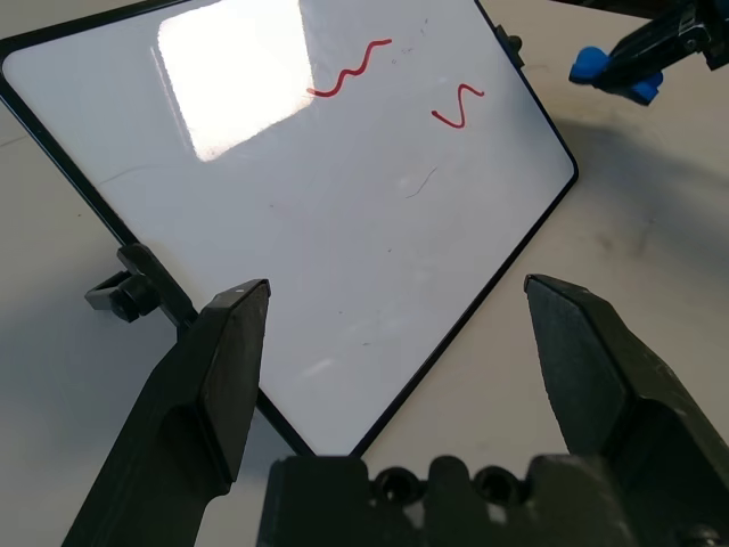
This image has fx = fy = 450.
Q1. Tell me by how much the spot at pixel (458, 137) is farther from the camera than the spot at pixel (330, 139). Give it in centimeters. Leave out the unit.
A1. 3.5

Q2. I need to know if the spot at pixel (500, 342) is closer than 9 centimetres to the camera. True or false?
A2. False.

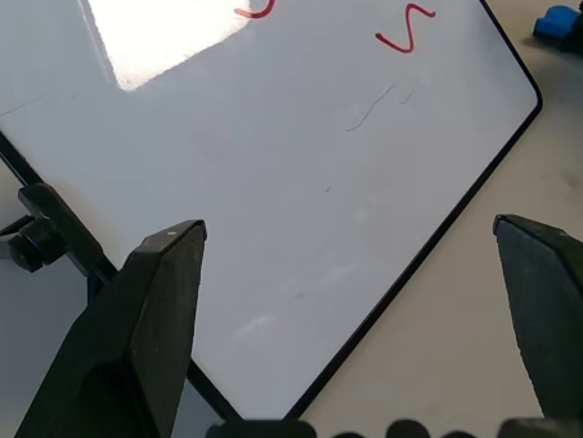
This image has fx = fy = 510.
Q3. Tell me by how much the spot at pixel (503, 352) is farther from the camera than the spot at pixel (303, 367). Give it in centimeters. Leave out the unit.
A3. 2.6

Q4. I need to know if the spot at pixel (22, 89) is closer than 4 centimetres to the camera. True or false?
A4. False.

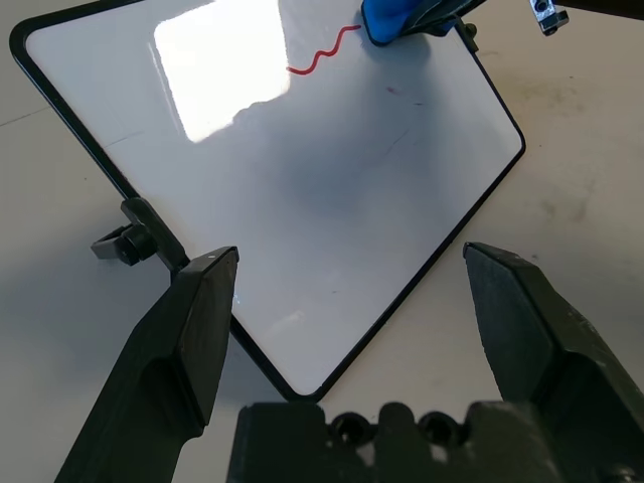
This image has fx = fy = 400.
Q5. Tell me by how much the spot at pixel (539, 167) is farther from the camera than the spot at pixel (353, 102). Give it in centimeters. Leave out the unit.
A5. 6.2

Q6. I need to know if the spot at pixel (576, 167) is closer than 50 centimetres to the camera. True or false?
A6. True.

